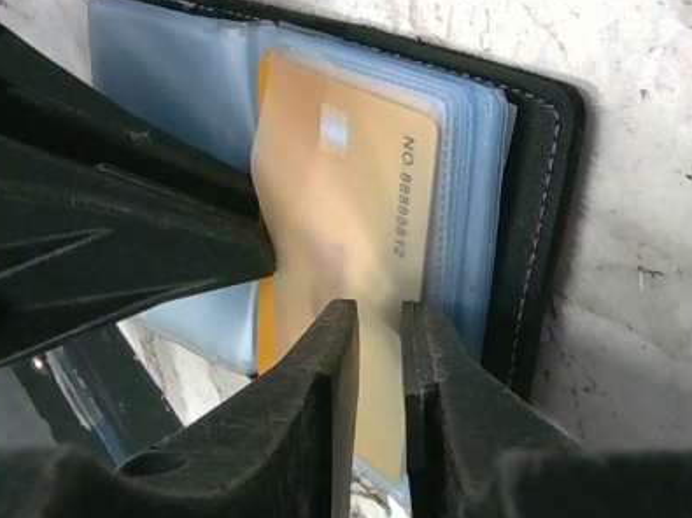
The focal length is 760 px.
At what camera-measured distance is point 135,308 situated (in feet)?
0.610

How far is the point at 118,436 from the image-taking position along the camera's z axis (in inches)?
13.24

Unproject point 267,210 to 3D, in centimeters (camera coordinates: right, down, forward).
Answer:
(-1.8, -1.2, 18.4)

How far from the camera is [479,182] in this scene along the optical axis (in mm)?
131

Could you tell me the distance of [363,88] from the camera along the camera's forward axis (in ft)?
0.479

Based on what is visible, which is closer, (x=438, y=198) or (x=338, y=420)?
(x=338, y=420)

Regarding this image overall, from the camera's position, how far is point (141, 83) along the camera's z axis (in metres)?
0.211

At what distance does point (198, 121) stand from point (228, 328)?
0.187 feet

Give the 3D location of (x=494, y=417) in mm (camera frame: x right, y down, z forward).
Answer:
(17, 18, 87)

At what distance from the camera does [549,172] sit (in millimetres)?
124

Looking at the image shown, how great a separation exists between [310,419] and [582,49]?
0.074m

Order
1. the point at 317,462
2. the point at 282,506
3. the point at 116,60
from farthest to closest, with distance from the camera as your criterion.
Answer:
1. the point at 116,60
2. the point at 317,462
3. the point at 282,506

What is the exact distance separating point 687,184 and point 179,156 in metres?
0.115

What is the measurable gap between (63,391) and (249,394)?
0.961 ft

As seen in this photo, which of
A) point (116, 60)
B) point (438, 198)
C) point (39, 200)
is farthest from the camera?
point (116, 60)

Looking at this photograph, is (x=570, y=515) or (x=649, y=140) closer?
(x=570, y=515)

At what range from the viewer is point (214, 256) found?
17.5cm

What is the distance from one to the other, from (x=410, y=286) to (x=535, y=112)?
0.045 m

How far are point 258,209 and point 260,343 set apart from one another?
38mm

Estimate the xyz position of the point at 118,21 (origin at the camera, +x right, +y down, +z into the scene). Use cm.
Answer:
(-6.2, -6.5, 21.0)

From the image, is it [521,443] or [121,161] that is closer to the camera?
[521,443]

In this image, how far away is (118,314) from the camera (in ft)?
0.612

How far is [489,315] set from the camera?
0.143 meters
